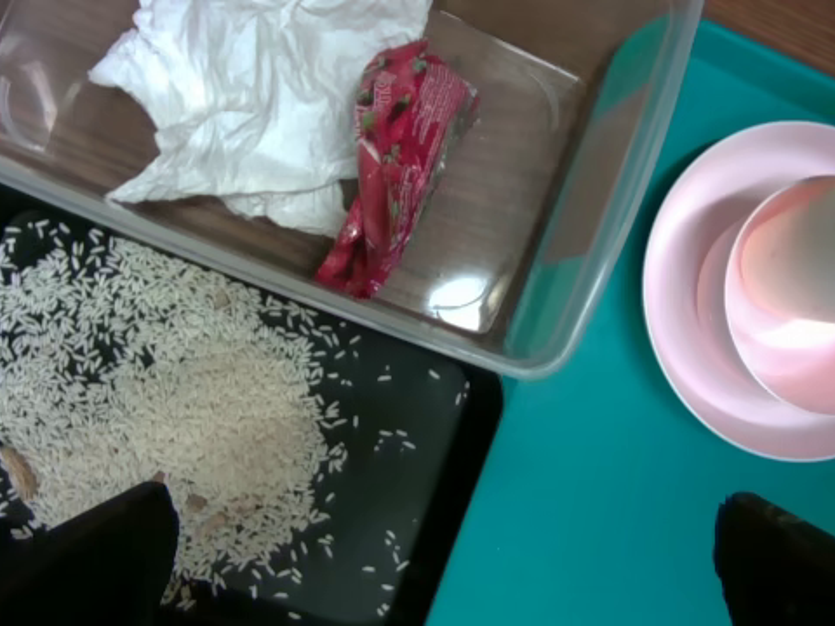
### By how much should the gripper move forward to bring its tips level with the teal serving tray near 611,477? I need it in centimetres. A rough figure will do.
17 centimetres

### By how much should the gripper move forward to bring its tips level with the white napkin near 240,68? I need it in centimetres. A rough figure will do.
21 centimetres

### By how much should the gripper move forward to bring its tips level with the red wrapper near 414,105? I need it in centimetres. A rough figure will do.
21 centimetres

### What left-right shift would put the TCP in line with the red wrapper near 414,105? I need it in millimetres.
Left by 16 millimetres

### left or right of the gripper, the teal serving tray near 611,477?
Right

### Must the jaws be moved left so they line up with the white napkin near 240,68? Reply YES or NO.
YES

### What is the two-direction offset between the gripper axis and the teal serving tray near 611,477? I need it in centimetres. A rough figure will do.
Right by 9 centimetres, down by 15 centimetres

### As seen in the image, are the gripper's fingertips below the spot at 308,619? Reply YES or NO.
NO

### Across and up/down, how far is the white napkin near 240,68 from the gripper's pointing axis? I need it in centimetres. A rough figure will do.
Left by 10 centimetres, up by 6 centimetres

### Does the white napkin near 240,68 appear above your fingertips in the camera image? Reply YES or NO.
YES

